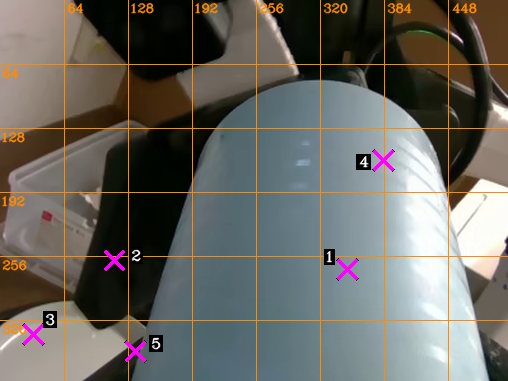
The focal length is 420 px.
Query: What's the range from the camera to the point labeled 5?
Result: 8.2 cm
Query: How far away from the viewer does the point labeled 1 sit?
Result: 6.4 cm
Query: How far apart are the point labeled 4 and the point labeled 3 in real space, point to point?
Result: 50.6 cm
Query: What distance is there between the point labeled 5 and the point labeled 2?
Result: 7.4 cm
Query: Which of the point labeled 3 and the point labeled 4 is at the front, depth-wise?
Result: the point labeled 4
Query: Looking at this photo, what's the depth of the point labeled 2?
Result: 15.2 cm
